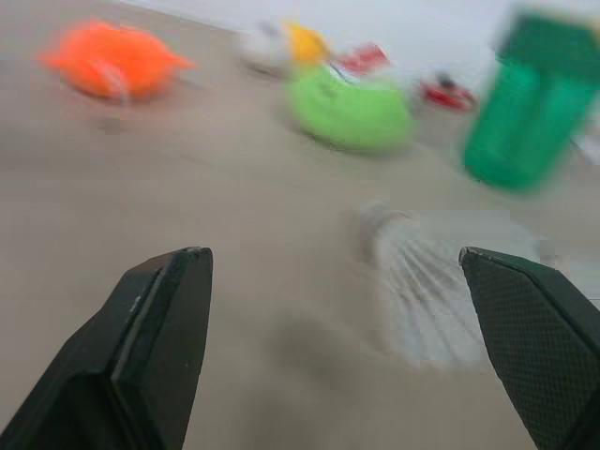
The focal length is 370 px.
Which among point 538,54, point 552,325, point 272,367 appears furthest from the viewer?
point 538,54

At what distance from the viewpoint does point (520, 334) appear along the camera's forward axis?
74 mm

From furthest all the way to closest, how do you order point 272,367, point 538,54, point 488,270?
point 538,54 → point 272,367 → point 488,270

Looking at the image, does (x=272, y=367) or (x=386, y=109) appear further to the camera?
(x=386, y=109)

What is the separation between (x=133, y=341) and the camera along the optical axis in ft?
0.191

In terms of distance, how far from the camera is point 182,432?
69 mm

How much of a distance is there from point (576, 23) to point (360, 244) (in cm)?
19.4

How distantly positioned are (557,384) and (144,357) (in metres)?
0.070

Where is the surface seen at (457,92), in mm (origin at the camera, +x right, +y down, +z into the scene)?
(196, -167, 460)

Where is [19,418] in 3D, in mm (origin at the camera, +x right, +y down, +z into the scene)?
(-40, 28, 52)

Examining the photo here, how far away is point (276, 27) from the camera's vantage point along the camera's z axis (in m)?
0.426

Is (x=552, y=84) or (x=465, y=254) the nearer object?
(x=465, y=254)

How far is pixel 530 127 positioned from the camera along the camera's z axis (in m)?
0.268

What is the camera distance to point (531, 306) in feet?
0.234

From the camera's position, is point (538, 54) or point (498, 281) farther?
point (538, 54)

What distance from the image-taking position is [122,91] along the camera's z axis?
0.932ft

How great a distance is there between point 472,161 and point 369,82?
0.105 m

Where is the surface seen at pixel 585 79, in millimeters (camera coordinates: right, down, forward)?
(188, -96, 242)

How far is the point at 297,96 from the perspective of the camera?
0.305 metres

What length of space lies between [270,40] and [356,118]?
199mm

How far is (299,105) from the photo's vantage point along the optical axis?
0.302m

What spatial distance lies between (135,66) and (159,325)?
28.1 cm

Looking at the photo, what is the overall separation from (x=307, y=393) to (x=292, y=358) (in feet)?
0.049
